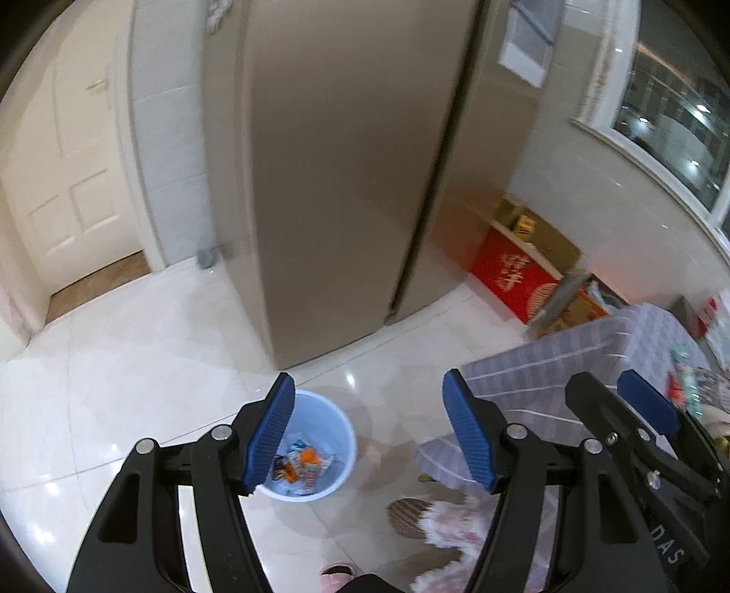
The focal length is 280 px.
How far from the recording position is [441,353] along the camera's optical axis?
39.69 inches

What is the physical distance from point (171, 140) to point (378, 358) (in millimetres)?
1130

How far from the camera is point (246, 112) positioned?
0.994 ft

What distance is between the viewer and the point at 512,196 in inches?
43.58

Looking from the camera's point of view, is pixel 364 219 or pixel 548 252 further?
pixel 548 252

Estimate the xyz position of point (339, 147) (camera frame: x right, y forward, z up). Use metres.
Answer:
(-0.047, 0.421, 0.266)

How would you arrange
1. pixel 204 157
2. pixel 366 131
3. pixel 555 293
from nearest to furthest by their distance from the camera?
pixel 366 131
pixel 204 157
pixel 555 293

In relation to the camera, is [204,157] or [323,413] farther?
[204,157]

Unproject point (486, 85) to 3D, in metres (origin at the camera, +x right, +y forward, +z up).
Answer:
(0.273, 0.452, 0.503)

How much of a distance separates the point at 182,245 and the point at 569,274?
5.863 feet

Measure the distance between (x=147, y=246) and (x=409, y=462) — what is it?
1313 mm

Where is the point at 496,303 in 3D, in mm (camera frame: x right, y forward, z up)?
(620, 1250, 8)

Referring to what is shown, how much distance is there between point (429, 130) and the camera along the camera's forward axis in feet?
1.603

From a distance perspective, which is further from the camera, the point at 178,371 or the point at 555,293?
the point at 555,293

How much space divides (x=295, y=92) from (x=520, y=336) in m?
1.229

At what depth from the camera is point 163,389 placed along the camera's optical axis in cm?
72.1

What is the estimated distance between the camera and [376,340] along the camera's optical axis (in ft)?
3.285

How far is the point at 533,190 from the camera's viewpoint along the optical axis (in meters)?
1.088

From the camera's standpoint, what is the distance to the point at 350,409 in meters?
0.814

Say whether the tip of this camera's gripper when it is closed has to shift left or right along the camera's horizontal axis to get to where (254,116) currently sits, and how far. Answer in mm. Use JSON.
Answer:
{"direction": "left", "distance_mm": 158}

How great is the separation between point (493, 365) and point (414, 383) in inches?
20.26

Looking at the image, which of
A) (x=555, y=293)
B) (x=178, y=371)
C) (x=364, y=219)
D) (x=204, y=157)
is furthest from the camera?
(x=555, y=293)

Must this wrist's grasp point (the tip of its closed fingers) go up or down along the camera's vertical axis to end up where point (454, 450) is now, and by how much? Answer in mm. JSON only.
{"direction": "down", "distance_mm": 173}

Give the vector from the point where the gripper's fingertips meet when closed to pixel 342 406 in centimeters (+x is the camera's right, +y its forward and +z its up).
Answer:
(-7.3, 68.6, -27.4)

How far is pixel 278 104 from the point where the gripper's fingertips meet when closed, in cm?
38.9

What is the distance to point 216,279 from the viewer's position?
1.072 metres

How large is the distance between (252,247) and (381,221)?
0.290 metres
